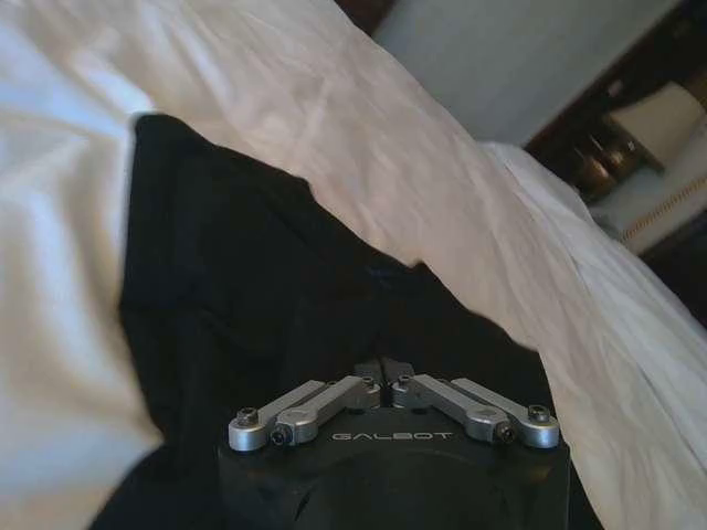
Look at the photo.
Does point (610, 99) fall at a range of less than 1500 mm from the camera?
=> No.
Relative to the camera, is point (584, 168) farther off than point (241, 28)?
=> Yes.
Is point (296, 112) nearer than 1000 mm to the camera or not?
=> Yes.
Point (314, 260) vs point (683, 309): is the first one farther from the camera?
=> No.
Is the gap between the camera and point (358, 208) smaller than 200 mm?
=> No.
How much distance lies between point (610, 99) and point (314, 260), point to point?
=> roughly 3740 mm
